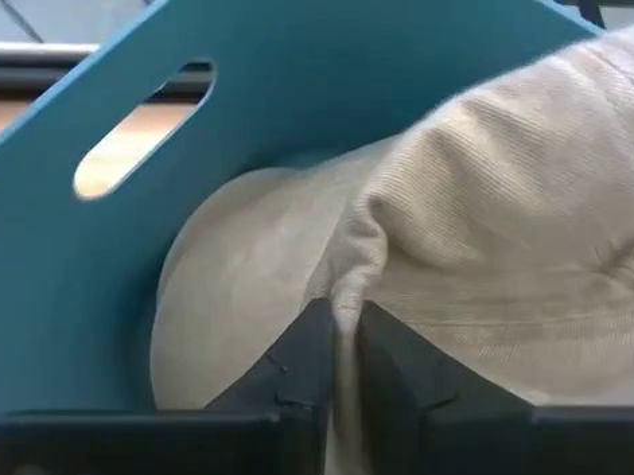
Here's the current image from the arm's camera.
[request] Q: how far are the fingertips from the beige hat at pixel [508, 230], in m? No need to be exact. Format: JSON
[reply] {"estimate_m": 0.05}
